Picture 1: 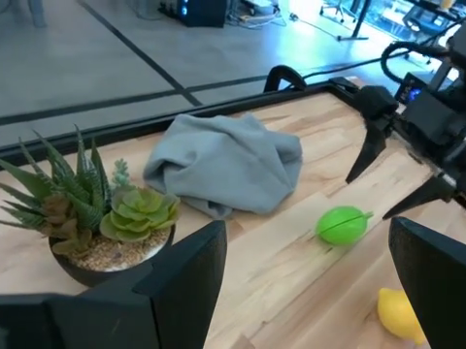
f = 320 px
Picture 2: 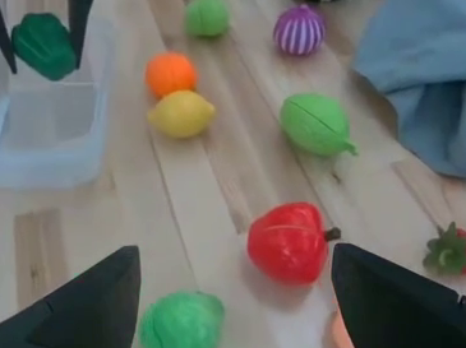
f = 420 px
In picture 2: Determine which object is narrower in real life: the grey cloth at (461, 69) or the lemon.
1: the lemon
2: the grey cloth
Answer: 1
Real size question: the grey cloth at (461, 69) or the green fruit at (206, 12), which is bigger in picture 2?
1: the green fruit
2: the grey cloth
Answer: 2
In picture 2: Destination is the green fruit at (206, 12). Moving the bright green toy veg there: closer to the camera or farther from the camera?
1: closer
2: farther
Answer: 2
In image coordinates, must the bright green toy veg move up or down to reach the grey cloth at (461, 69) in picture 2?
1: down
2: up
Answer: 2
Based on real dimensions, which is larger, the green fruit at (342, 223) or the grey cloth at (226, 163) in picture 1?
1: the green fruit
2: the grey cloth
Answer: 2
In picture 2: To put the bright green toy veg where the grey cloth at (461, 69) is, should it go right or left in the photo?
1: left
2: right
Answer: 2
